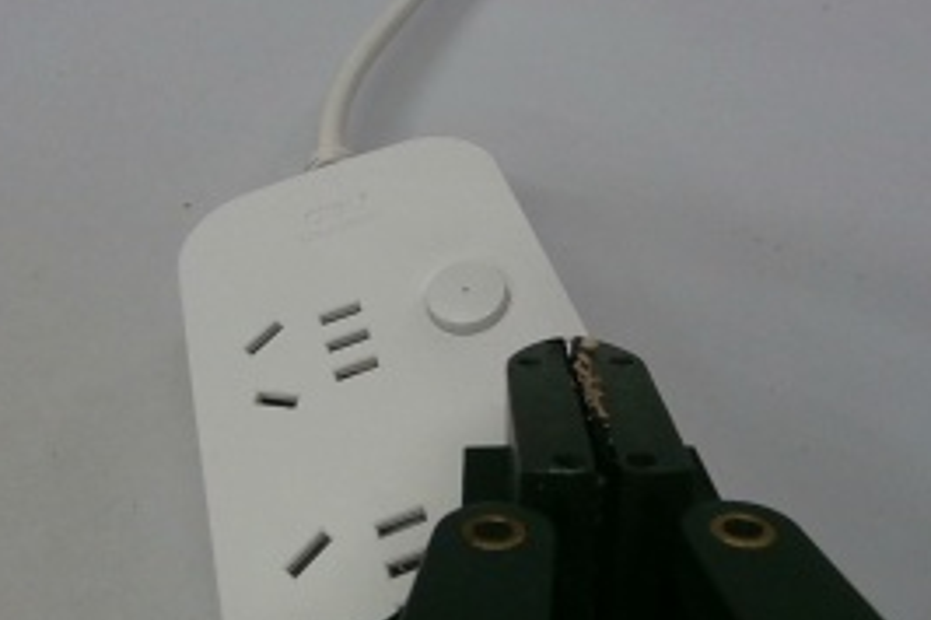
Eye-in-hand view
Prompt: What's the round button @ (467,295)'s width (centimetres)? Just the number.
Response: 1.4

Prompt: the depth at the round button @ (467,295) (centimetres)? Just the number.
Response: 13.2

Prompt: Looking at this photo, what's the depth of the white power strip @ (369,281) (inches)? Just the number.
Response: 5.5

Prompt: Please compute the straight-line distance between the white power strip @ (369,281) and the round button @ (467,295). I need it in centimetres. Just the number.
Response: 2.0

